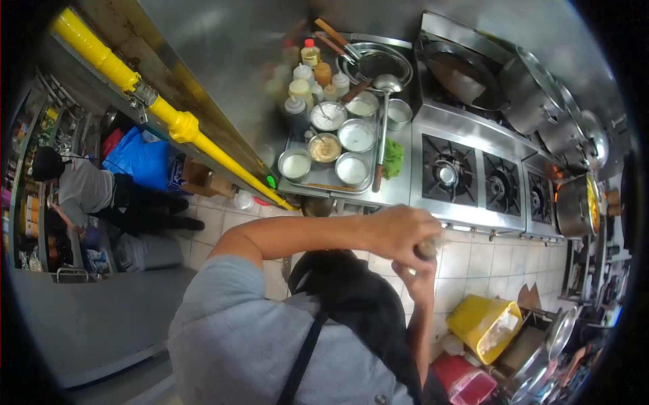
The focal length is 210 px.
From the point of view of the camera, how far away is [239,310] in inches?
6.80

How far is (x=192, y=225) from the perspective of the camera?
1564 millimetres

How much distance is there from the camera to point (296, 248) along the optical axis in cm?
32.1

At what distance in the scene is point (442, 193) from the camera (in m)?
0.758

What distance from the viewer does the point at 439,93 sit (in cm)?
68.8

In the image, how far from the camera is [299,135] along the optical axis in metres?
0.765

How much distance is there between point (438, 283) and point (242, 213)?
1648 mm

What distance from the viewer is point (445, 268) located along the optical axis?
4.491 feet

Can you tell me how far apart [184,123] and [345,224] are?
32.5 cm

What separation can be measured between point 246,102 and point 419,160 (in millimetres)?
717

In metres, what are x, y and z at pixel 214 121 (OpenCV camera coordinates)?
(-0.223, -0.169, 0.372)

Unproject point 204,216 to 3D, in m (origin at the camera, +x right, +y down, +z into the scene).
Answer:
(-0.968, 0.126, 1.553)

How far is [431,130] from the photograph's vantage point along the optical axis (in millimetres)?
795

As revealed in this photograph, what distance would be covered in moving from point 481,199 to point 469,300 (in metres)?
1.054

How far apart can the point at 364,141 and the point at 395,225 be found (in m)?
0.571

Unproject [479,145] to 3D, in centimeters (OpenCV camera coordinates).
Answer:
(78.5, -27.6, 77.5)

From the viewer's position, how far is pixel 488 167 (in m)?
0.764

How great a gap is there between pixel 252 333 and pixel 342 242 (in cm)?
19.4
